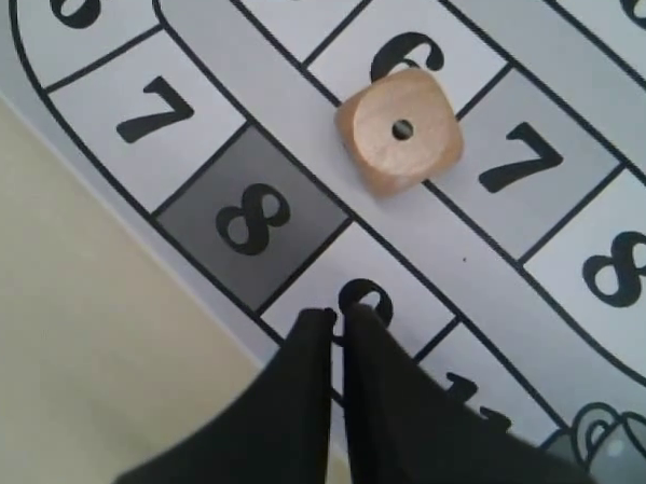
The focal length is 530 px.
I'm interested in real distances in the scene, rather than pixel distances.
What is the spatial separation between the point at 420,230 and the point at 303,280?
0.134 ft

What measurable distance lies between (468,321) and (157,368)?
101mm

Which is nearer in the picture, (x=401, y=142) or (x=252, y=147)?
(x=401, y=142)

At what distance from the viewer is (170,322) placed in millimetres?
174

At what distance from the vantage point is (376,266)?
171 mm

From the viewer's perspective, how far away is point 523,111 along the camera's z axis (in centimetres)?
16.6

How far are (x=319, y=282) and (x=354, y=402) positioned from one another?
7.6cm

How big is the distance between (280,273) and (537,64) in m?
0.104

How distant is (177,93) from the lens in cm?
17.2

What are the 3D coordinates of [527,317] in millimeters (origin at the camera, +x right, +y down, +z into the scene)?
(64, 23, 169)

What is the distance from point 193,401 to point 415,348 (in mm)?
74

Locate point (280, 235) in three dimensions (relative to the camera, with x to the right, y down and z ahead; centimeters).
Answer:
(-1.4, -0.2, 17.2)

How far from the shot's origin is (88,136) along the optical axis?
0.174 meters

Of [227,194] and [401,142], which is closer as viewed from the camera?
[401,142]

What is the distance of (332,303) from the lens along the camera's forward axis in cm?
17.2

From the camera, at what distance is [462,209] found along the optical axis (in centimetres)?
16.9

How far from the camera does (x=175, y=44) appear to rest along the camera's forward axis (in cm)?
17.2

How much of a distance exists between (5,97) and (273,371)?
148 millimetres

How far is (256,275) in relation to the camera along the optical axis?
172 mm

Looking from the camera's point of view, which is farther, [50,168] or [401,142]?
[50,168]

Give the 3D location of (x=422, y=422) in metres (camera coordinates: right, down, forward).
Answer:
(0.013, 0.023, 0.070)
